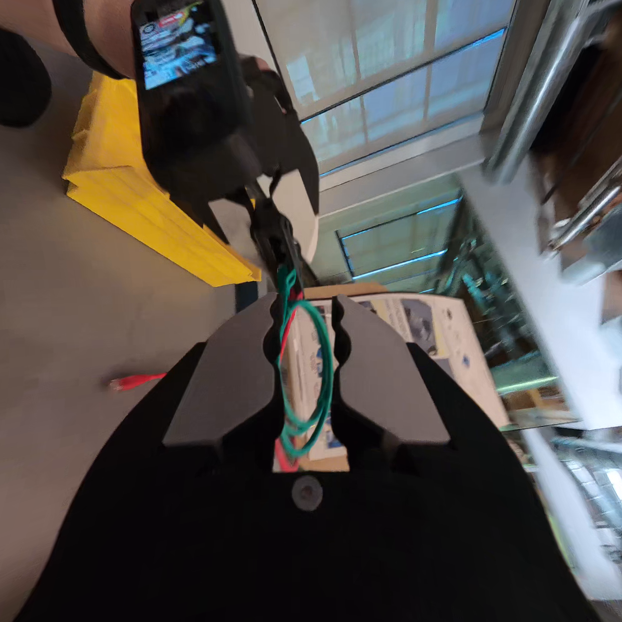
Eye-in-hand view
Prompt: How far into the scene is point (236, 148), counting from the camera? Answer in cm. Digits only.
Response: 9.5

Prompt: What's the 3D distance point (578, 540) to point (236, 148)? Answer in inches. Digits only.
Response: 182.1

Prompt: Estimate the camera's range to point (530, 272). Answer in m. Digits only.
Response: 2.577

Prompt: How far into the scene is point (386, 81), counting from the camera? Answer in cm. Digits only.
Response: 256.9

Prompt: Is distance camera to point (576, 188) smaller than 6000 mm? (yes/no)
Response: yes

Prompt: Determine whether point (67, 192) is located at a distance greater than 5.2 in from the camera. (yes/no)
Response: yes

